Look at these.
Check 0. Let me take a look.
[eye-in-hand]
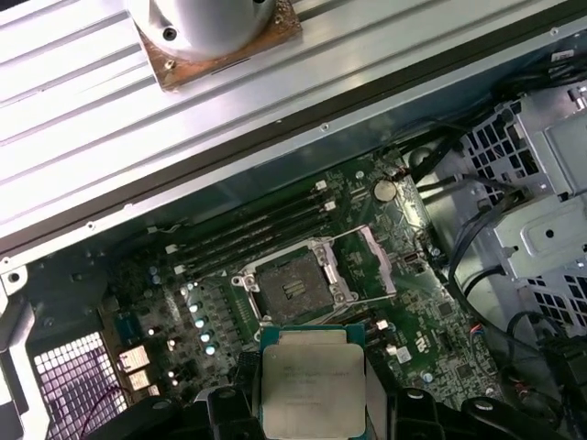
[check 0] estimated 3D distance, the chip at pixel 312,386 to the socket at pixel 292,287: 18.8 cm
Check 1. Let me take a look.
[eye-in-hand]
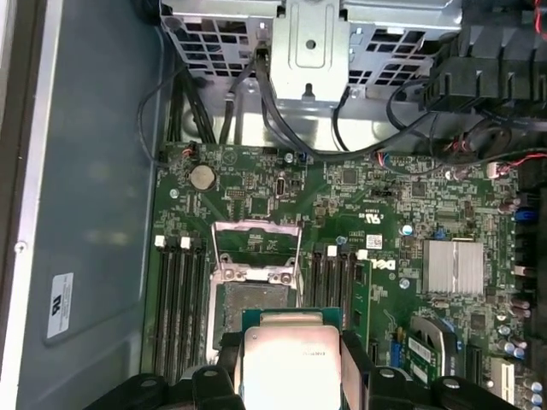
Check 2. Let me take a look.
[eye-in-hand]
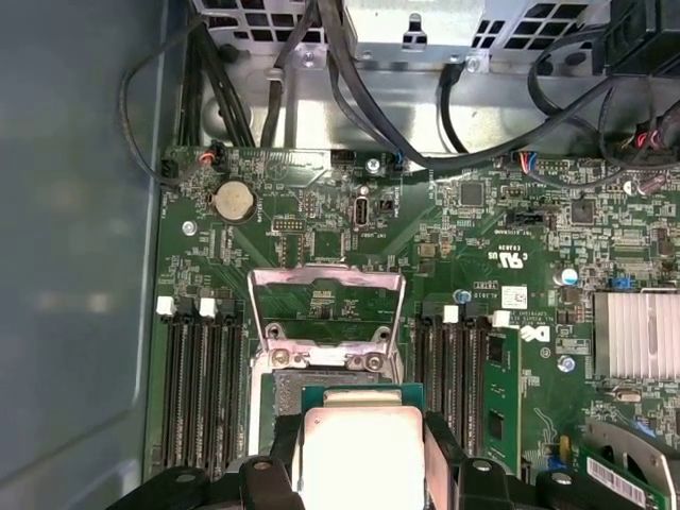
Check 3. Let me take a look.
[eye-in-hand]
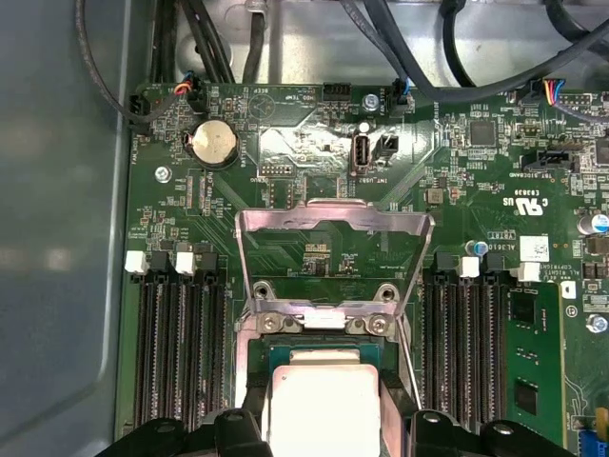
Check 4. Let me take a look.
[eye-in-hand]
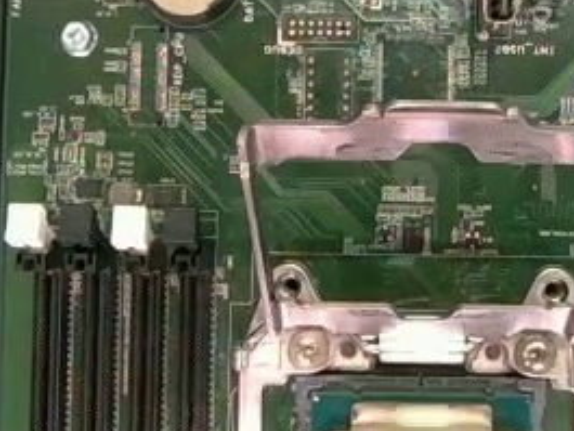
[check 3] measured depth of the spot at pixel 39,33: 11.8 cm
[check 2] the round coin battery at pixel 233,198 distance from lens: 21.4 cm
